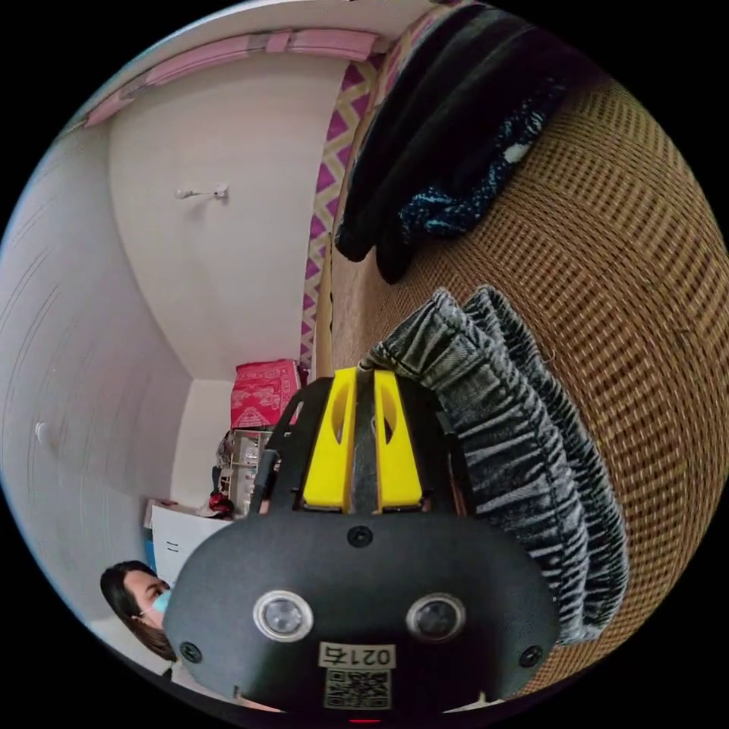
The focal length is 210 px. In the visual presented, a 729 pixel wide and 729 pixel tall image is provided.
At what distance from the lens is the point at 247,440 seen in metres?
3.638

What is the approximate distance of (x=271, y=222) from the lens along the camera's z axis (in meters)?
1.956

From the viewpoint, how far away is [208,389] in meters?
3.996

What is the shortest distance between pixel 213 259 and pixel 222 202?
0.757 meters

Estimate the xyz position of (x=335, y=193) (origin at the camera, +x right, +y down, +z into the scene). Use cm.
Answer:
(-28.9, -185.6, 179.7)

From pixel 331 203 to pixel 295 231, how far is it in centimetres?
51.9

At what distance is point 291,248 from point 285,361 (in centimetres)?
220.0

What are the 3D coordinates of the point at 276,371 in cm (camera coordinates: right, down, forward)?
(-161.9, 3.9, 385.4)

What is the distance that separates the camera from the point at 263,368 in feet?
12.682

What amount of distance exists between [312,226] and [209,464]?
4320mm

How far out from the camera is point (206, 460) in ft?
10.729

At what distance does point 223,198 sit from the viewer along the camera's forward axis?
61.65 inches

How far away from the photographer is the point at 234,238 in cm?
198.0

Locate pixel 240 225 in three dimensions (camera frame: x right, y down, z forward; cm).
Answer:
(-140.0, -165.0, 188.2)

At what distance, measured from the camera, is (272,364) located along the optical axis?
391.3 centimetres

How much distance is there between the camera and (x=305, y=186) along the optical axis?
1.702m
